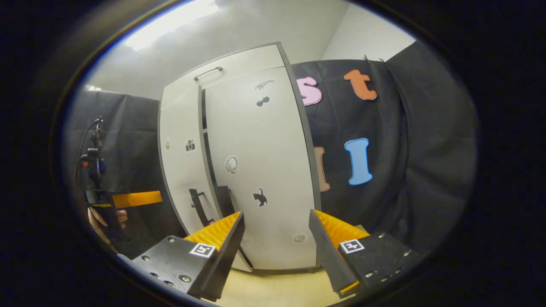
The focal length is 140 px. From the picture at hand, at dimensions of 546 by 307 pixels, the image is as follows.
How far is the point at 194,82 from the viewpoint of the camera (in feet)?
1.21

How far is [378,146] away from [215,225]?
0.81 meters

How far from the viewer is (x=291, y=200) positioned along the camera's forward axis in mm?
337

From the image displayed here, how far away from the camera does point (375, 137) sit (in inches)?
23.75

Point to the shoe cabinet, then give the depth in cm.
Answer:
[239, 162], 35.4 cm

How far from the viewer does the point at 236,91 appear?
0.35 meters

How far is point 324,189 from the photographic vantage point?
716mm

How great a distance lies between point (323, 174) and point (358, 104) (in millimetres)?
514

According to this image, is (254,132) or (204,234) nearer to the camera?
(204,234)

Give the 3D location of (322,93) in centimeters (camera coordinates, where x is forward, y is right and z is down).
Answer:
(69.5, 28.9, -43.0)

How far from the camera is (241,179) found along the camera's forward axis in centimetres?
35.6

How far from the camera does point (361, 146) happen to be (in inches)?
24.84

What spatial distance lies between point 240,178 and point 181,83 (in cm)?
48.9

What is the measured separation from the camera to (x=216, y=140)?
361 mm

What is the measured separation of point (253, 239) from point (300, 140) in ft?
1.27

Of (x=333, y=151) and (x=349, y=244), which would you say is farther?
(x=333, y=151)

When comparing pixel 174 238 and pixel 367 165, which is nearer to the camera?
pixel 174 238

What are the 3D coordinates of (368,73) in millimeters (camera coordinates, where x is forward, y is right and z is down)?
(610, 666, -666)
